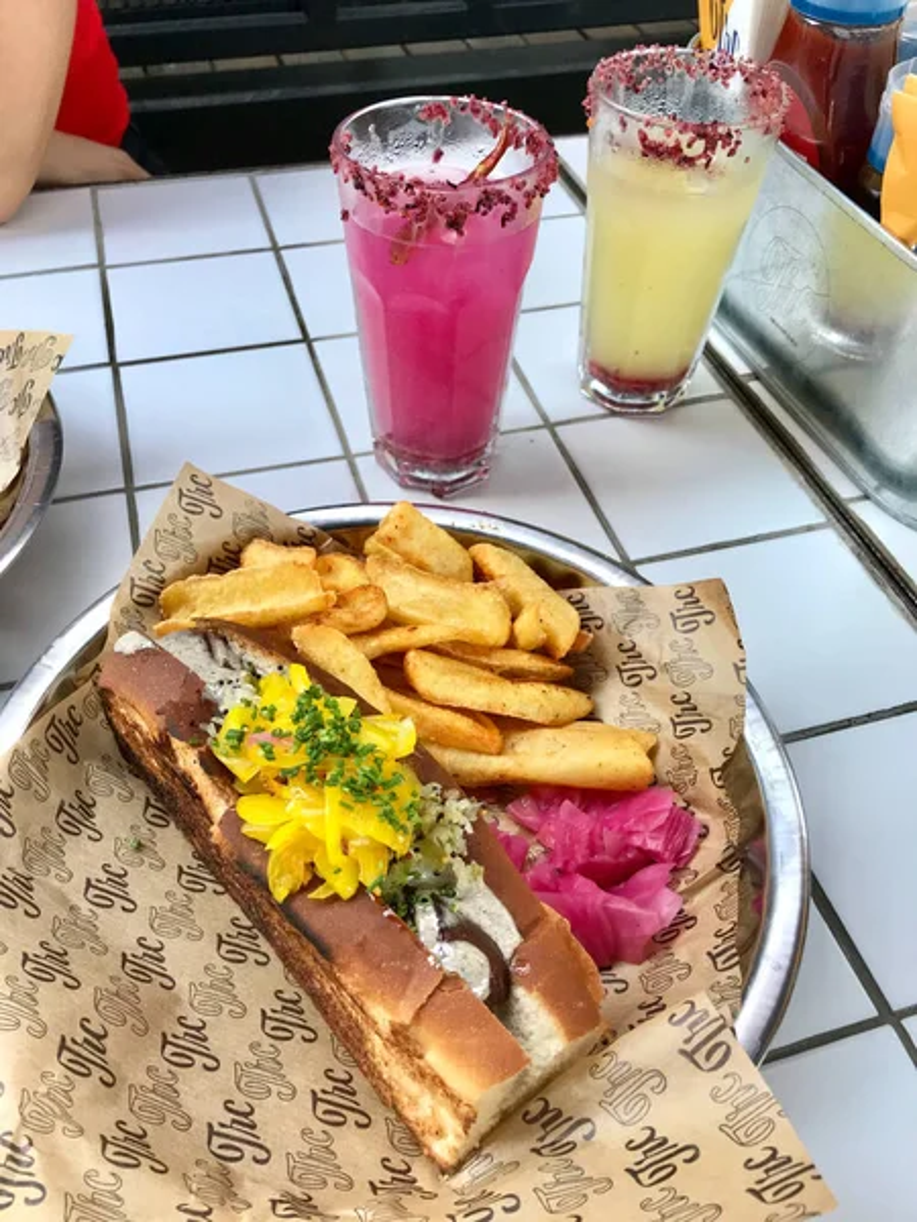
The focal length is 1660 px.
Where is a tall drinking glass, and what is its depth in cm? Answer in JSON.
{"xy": [439, 273], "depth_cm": 60.2}
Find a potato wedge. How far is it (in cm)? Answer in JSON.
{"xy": [555, 760], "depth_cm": 52.8}
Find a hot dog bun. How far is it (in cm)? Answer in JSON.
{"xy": [359, 933], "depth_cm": 48.0}
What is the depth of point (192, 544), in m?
0.575
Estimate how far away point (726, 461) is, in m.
0.684
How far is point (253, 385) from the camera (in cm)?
70.2
